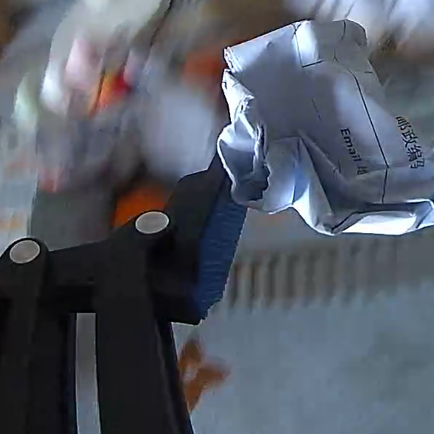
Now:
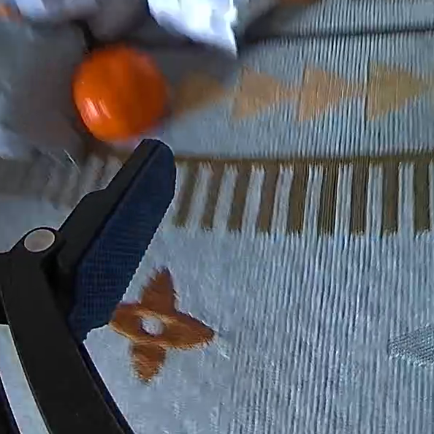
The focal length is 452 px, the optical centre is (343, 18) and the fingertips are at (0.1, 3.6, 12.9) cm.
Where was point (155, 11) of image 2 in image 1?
[156, 154]
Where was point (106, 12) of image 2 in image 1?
[121, 158]
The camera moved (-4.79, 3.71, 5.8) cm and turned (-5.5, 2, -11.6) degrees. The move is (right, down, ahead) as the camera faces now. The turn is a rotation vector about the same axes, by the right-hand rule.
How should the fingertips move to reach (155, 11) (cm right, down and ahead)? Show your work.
Same point in image 1: (156, 154)
Lens distortion: too large to triangulate
Estimated depth ≈ 17.7 cm
Right of the camera ≈ -7.8 cm
Down from the camera ≈ -0.3 cm
From the fingertips = (right, down, depth) - fingertips = (-7.8, -0.3, 17.7) - (0.1, 3.6, 12.9) = (-7.9, -3.9, 4.8) cm
Between the fingers? no
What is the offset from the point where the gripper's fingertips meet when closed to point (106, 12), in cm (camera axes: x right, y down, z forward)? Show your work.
Same point in image 1: (121, 158)
Lens distortion: too large to triangulate
Estimated depth ≈ 18.6 cm
Right of the camera ≈ -10.8 cm
Down from the camera ≈ -0.3 cm
From the fingertips = (right, down, depth) - fingertips = (-10.8, -0.3, 18.6) - (0.1, 3.6, 12.9) = (-10.9, -3.9, 5.7) cm
Between the fingers? no
